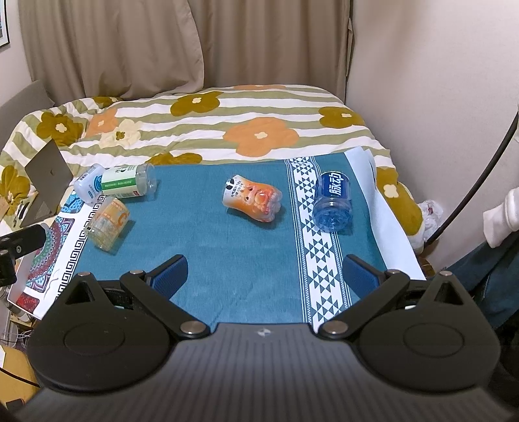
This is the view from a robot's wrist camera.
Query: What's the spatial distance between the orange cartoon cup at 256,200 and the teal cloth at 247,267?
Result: 10.2 centimetres
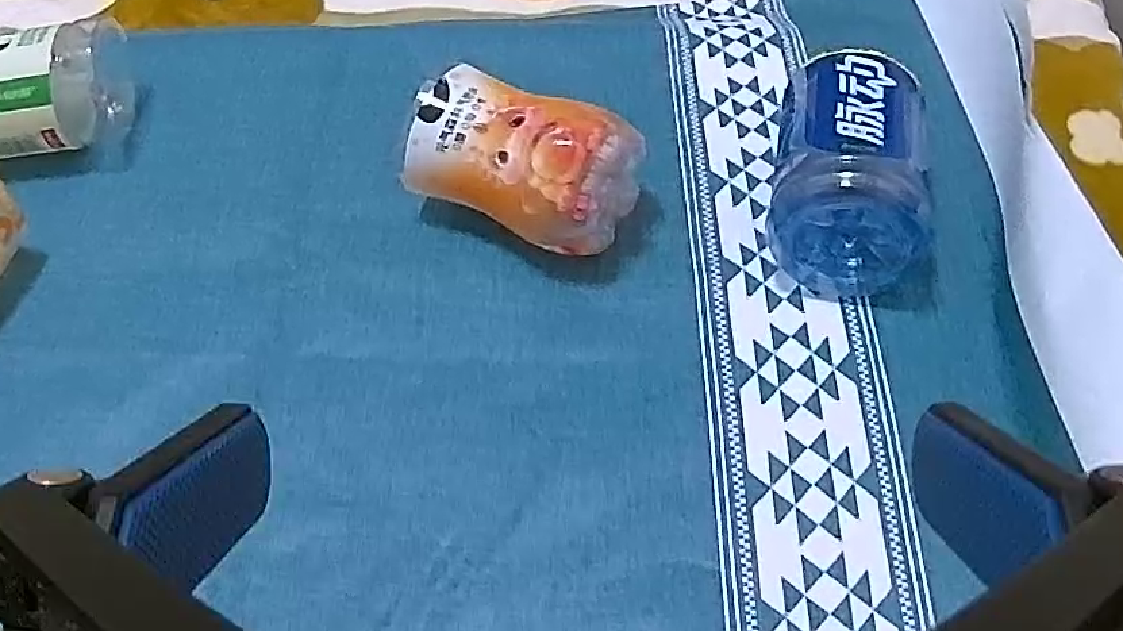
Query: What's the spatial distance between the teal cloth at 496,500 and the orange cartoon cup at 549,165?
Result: 12.5 centimetres
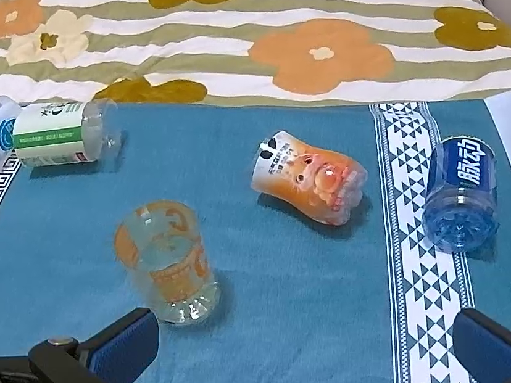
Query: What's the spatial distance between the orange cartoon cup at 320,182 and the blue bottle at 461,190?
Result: 11.3 centimetres
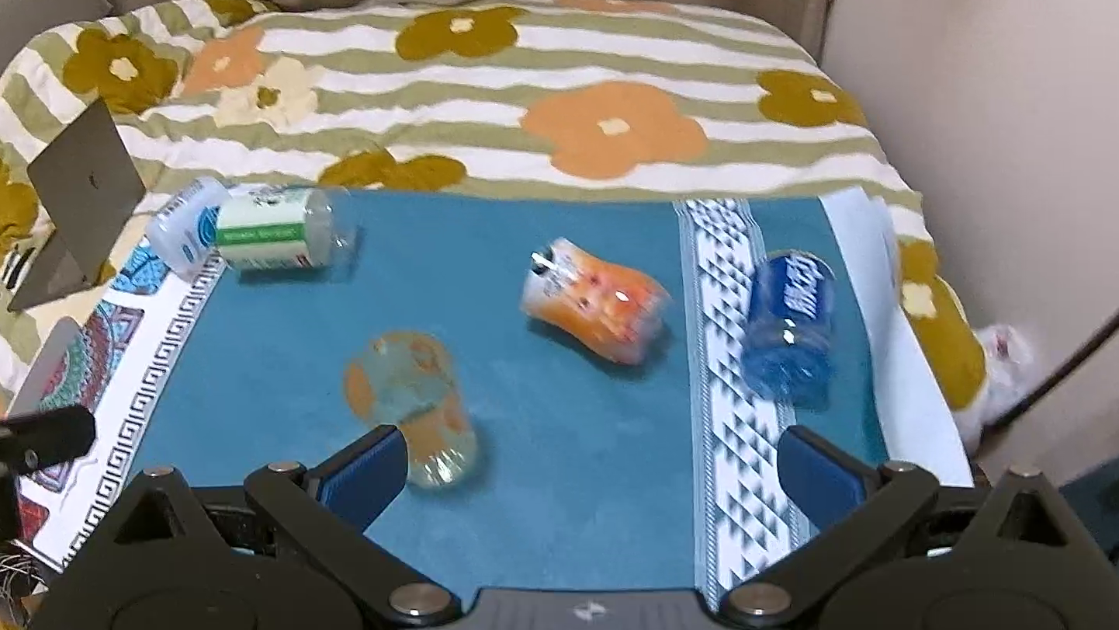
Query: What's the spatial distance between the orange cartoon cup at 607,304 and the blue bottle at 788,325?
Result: 11.4 centimetres
